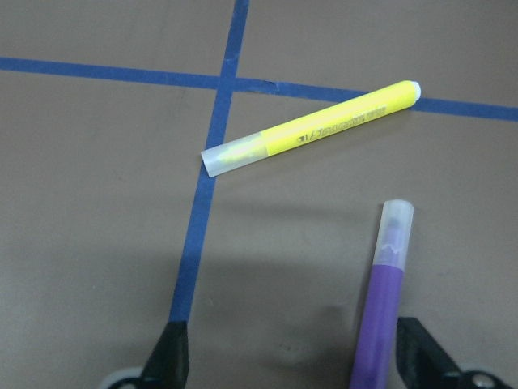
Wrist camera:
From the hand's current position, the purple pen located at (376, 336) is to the right.
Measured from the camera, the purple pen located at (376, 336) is eighteen centimetres away.
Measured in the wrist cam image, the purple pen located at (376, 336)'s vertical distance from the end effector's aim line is one centimetre down.
